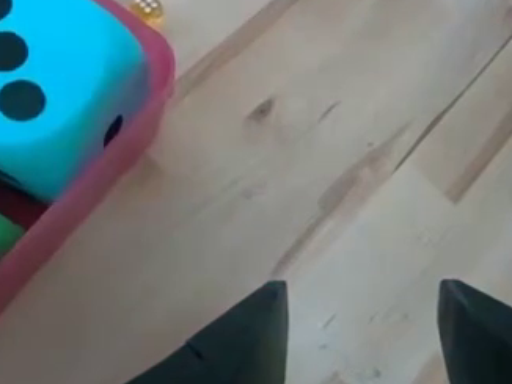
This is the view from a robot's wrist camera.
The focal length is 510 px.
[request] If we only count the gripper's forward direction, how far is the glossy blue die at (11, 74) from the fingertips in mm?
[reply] About 103 millimetres, forward only.
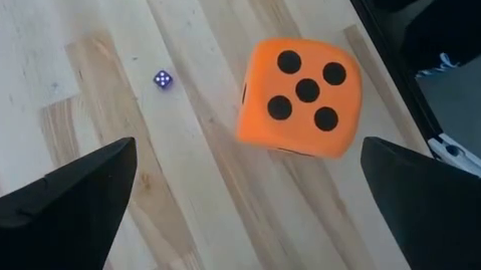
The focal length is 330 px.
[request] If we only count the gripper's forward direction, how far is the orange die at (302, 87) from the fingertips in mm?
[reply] About 113 millimetres, forward only.
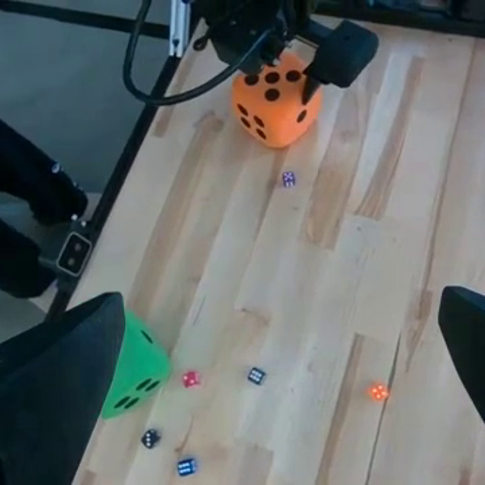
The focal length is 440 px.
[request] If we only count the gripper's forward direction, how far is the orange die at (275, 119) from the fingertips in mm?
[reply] About 401 millimetres, forward only.
